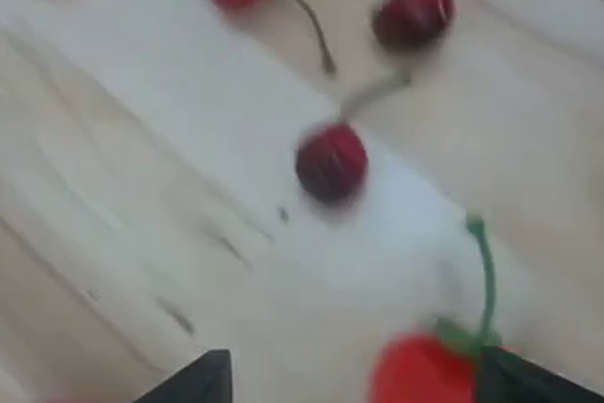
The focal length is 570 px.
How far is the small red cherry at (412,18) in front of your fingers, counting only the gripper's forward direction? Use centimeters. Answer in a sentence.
Projected onto the approach axis, the distance from the fingertips to the small red cherry at (412,18) comes to 8.1 cm.
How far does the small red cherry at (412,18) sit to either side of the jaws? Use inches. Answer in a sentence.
To line the gripper up with the small red cherry at (412,18), it needs to move 0.8 in right.
